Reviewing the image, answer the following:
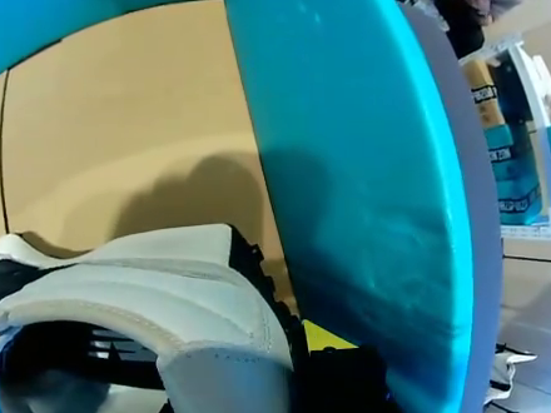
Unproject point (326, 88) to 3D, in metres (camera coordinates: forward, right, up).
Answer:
(0.086, 0.018, 0.042)

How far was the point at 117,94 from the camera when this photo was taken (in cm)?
15.3

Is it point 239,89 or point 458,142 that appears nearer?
point 239,89

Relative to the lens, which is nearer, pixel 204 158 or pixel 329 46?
pixel 329 46

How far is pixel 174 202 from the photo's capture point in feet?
0.534

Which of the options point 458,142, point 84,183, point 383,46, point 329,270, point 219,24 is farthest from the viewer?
point 458,142

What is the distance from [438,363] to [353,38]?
0.335 feet

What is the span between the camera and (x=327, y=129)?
94mm

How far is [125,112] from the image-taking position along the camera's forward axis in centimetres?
15.5

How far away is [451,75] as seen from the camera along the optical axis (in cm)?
26.0

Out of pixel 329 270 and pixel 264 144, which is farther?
pixel 264 144

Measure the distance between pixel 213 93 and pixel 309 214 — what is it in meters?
0.114

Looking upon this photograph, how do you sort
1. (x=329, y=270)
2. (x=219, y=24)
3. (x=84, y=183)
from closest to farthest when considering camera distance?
1. (x=329, y=270)
2. (x=84, y=183)
3. (x=219, y=24)

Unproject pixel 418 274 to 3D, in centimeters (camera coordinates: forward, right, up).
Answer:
(6.5, 4.1, -1.9)

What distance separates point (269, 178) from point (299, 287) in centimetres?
7.4

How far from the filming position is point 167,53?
0.163m

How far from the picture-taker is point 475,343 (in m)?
0.251

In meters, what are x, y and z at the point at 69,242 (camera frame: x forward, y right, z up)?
(0.140, -0.142, -0.021)

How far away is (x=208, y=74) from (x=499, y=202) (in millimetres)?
1203

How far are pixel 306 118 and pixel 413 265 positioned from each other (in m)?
0.073

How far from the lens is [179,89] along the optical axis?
166 mm

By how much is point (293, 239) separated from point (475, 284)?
0.265 meters

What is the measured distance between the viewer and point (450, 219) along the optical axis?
0.171 feet
